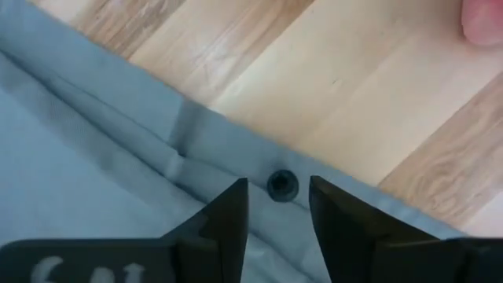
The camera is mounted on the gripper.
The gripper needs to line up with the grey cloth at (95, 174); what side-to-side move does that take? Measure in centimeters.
left 8.7 cm
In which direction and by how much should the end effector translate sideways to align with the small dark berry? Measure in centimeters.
right 0.3 cm
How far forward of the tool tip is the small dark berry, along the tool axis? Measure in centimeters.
1.4 cm
